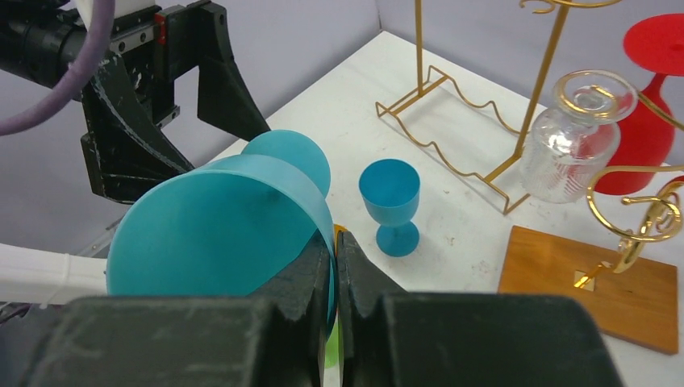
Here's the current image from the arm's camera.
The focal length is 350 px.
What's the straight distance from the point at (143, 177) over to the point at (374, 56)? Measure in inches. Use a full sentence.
Going straight from the point at (143, 177) to the point at (374, 56) covers 30.4 inches.
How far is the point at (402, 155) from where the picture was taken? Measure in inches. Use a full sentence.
The camera sees the point at (402, 155) at a depth of 27.8 inches.
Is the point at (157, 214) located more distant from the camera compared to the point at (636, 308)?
Nope
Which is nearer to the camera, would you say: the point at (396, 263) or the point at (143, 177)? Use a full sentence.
Depth-wise, of the point at (396, 263) and the point at (143, 177), the nearer is the point at (143, 177).
